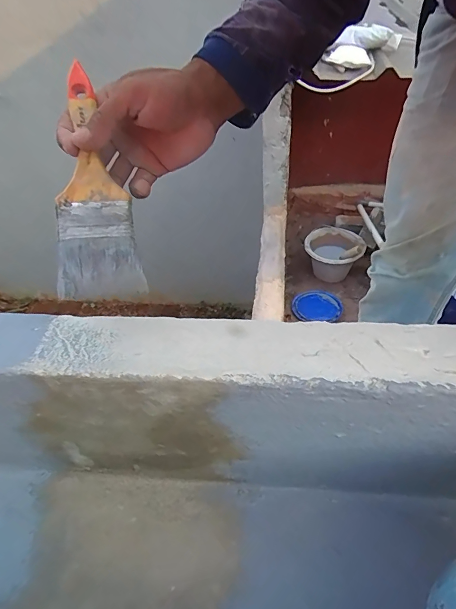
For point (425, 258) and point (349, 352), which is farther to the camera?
point (425, 258)

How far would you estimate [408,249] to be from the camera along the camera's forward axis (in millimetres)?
544

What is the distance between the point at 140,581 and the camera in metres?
0.42

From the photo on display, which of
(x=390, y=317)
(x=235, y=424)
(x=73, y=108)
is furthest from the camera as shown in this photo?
(x=390, y=317)

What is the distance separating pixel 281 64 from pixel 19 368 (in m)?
0.39

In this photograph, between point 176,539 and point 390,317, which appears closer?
point 176,539

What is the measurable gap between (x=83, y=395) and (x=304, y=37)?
1.359ft

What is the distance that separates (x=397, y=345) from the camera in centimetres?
36.1

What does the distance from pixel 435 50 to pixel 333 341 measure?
14.70 inches

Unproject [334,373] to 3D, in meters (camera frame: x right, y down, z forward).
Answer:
(0.098, 0.064, 0.338)

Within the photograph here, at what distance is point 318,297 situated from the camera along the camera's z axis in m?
1.54

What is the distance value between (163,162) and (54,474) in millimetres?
434

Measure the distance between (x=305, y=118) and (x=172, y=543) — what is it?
164.5cm

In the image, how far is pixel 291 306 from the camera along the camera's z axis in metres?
1.53

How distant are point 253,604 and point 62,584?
0.22 meters

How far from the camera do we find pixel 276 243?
1.48 metres

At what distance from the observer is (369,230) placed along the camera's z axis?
163.3 centimetres

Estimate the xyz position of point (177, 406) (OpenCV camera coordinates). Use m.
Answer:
(-0.051, 0.103, 0.371)

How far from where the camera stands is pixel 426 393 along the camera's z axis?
0.32 metres

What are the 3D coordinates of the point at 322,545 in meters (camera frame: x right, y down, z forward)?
(0.115, 0.292, 0.446)

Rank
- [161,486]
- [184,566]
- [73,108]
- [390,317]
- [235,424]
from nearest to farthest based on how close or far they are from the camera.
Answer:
1. [73,108]
2. [235,424]
3. [184,566]
4. [161,486]
5. [390,317]

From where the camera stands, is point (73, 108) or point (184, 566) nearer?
point (73, 108)

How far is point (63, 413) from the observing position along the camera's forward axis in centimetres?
40.2
